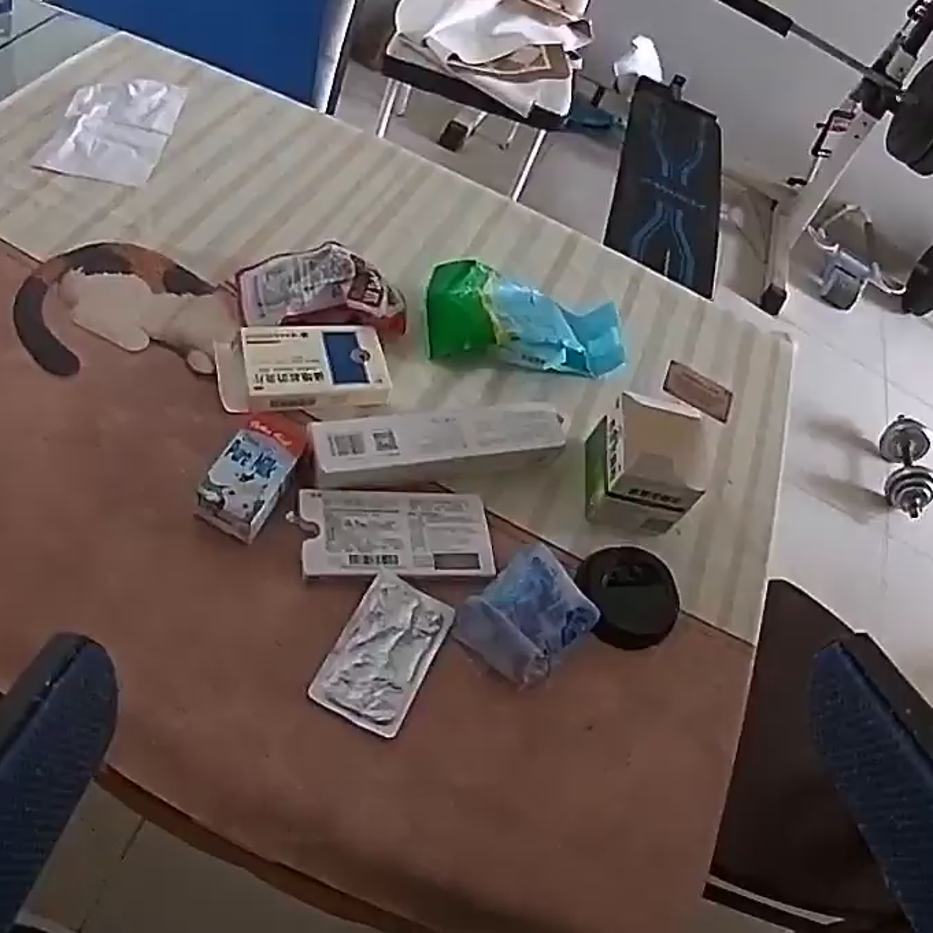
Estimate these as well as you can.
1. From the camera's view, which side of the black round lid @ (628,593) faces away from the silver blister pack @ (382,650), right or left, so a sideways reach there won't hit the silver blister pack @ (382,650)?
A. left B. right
B
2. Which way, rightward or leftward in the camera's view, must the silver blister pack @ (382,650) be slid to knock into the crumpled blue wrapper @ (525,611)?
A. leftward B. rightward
B
